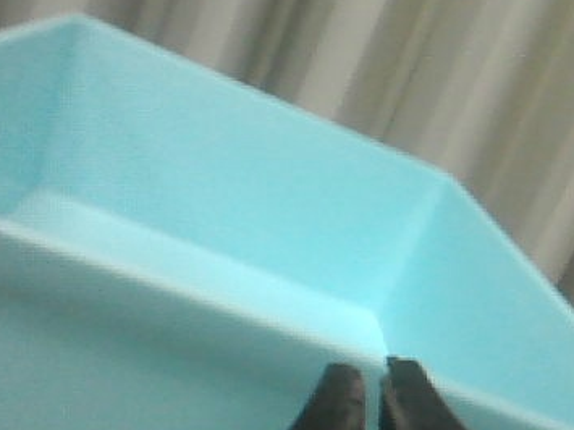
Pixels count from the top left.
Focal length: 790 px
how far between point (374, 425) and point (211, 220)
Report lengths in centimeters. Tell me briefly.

A string stretched from point (374, 425) to point (211, 220) would measure 34 cm.

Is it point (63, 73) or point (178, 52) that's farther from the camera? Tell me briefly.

Depth comparison of point (63, 73) and point (178, 52): the farther is point (178, 52).

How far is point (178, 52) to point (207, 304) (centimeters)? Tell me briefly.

The straight-line distance between point (178, 52) and point (207, 304) is 50 cm.

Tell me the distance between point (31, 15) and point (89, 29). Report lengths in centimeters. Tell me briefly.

distance from point (31, 15) to point (89, 29) is roughly 22 cm

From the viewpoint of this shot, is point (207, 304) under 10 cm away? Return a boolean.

false

